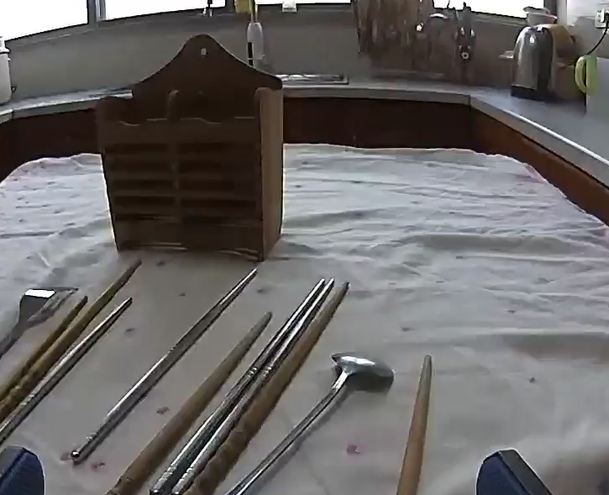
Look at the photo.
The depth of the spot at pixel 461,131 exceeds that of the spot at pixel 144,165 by one hundred centimetres.
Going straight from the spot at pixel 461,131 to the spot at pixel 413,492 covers one hundred thirty-six centimetres.
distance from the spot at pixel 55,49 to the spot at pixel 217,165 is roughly two hundred seven centimetres
